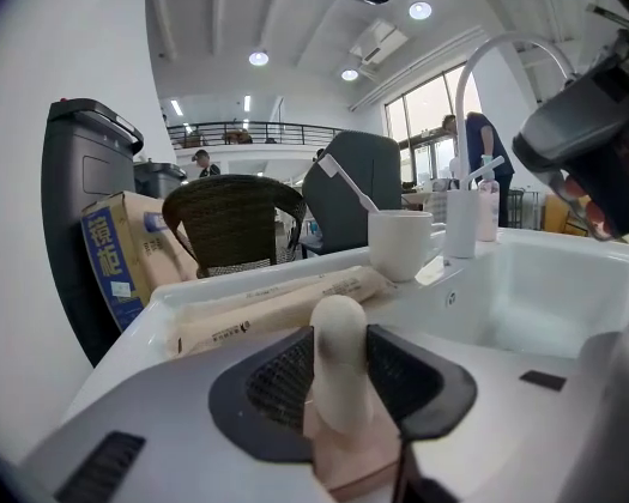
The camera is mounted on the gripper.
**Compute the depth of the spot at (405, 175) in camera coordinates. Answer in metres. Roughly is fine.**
Looks like 5.15 metres.

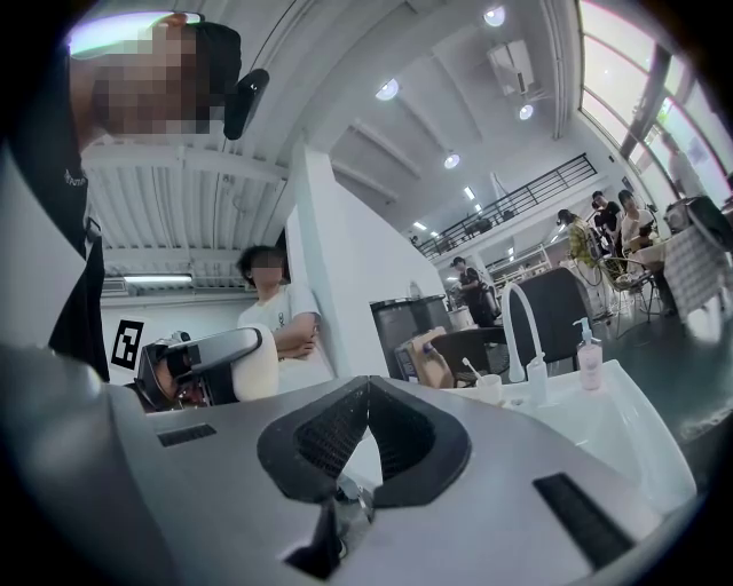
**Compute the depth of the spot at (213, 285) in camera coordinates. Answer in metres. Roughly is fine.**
Looks like 3.09 metres.

